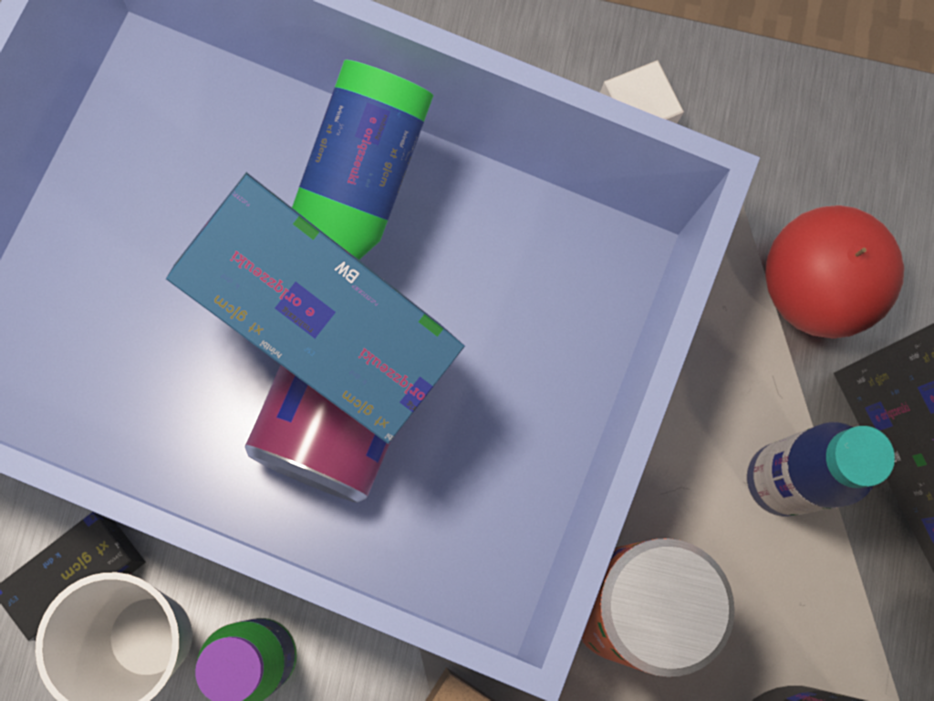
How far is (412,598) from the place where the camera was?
675 millimetres

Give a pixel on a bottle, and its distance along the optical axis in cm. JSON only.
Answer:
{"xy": [361, 155], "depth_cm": 59.8}

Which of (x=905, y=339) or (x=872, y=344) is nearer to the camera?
(x=905, y=339)

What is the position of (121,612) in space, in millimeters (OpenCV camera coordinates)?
(-197, 149, 664)

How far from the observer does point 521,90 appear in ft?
2.050

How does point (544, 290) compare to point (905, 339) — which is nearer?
point (905, 339)

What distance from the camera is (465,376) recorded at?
2.308 feet

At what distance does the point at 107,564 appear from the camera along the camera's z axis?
0.633m

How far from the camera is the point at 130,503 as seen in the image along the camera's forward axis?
1.845 ft

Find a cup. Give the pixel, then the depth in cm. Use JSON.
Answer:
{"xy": [111, 640], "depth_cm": 66.0}

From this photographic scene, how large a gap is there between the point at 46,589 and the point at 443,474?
0.229m

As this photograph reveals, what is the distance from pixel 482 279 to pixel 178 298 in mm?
185

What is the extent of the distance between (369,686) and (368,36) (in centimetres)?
36.5

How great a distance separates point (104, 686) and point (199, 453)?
0.142 m

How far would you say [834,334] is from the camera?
0.684 metres

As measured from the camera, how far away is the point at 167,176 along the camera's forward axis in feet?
2.355

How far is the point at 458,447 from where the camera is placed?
69.5cm

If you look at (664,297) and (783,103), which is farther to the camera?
(783,103)

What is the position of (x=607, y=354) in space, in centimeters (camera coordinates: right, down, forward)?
(8.6, 0.3, 71.1)
